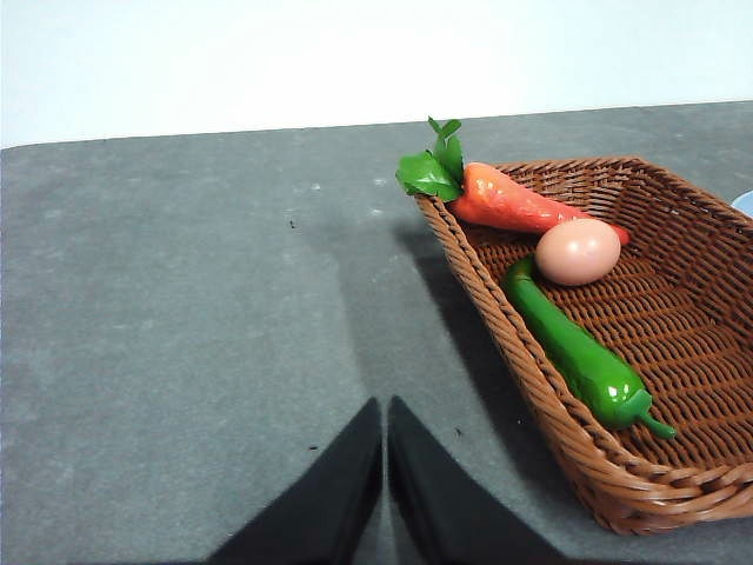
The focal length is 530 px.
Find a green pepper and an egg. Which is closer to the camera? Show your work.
Green pepper: pixel (607, 385), depth ≈ 25.6 cm
Egg: pixel (577, 252), depth ≈ 35.2 cm
Comparison: 25.6 < 35.2
Closer: green pepper
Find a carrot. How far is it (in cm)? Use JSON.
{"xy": [482, 194], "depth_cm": 37.6}
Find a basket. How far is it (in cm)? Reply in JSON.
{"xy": [671, 311], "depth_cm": 35.6}
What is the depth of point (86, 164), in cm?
63.2
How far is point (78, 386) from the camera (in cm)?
31.7
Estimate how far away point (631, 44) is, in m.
0.74
